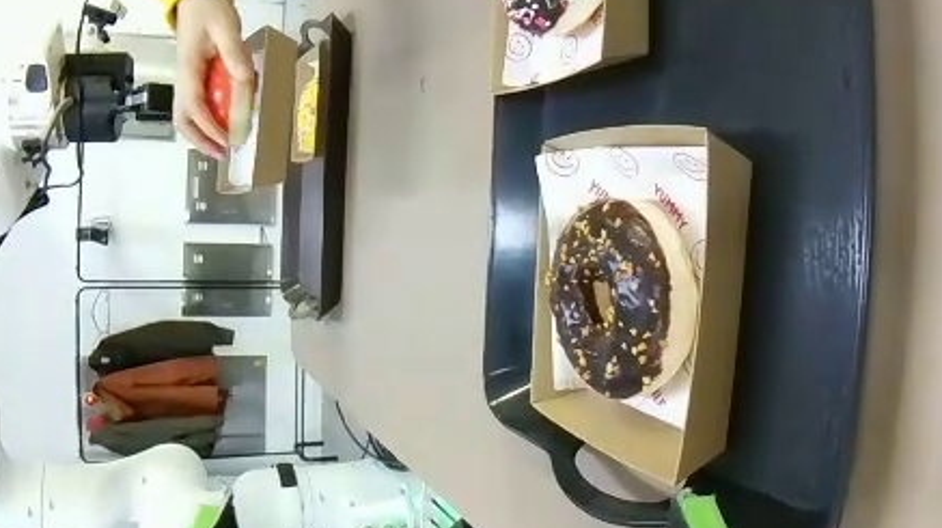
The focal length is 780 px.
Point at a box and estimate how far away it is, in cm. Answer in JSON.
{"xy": [647, 445], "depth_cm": 35.0}
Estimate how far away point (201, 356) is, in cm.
420.3
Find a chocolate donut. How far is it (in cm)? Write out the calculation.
Location: (624, 294)
Edge pixels: (602, 201), (643, 390)
Apparent size = √((643 - 602)² + (390 - 201)²) = 193 px
Physical size ≈ 8.9 cm
Depth = focal length × physical size / apparent size = 780 × 8.9 / 193 = 36.0 cm
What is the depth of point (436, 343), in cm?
66.2
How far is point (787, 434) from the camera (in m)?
0.289
